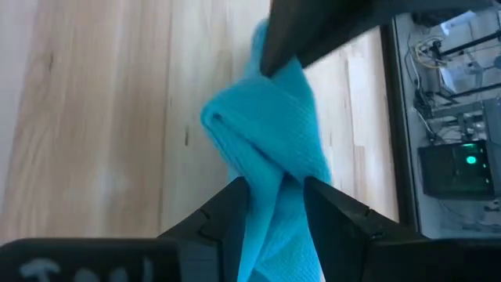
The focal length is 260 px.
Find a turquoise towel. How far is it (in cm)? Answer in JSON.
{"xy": [260, 122], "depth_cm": 10.2}
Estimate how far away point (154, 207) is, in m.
0.165
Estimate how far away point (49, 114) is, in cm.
14.0
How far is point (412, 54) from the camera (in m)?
2.715
